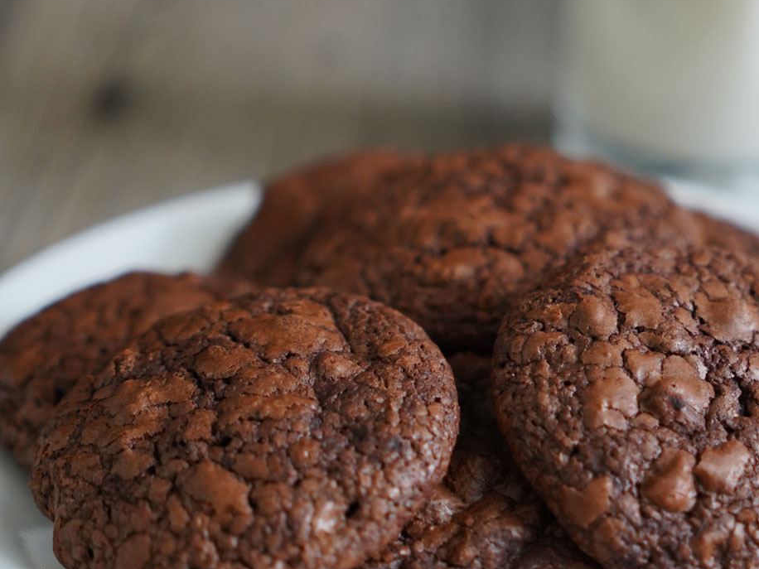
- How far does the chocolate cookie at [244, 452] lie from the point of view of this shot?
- 0.313 m.
